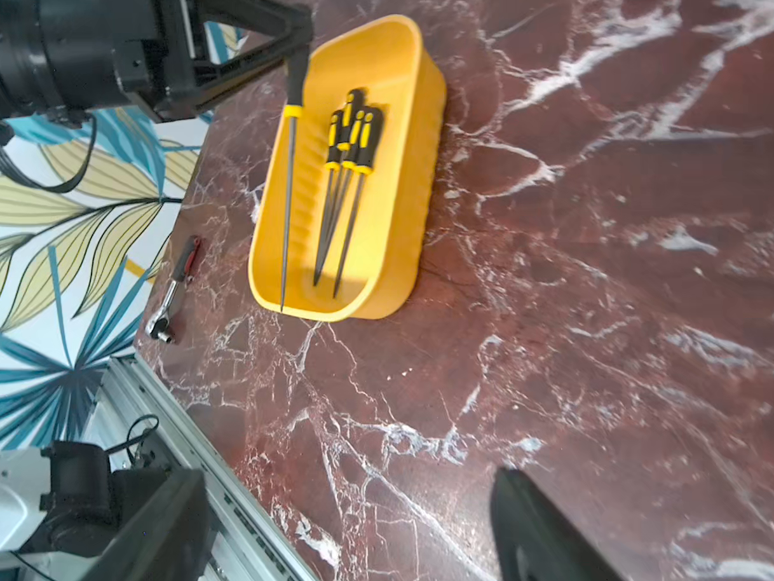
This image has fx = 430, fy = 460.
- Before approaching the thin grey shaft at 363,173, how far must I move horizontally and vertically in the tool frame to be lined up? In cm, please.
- Go 1.3 centimeters right and 4.1 centimeters down.
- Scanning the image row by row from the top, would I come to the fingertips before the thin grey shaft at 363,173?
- No.
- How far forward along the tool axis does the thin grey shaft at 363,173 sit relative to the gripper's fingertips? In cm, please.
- 34.4 centimeters forward.
